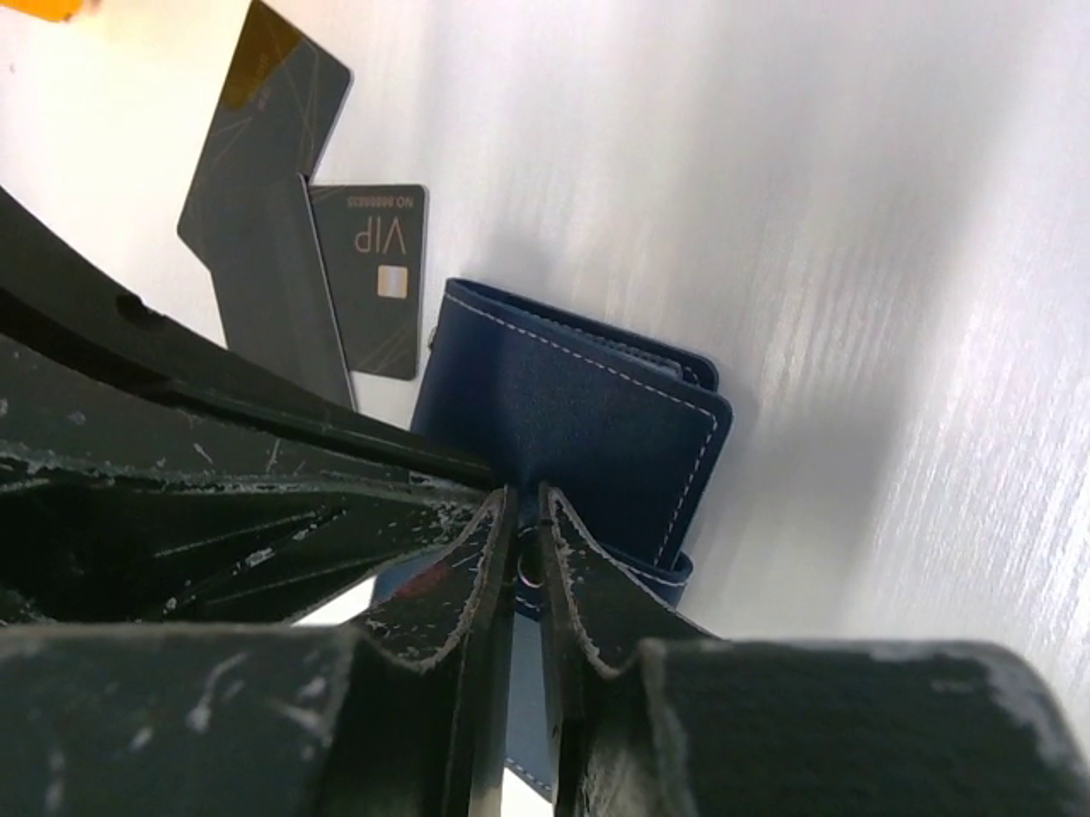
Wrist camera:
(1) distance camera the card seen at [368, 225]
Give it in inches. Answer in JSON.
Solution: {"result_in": 7}
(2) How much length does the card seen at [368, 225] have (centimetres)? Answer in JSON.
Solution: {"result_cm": 5}
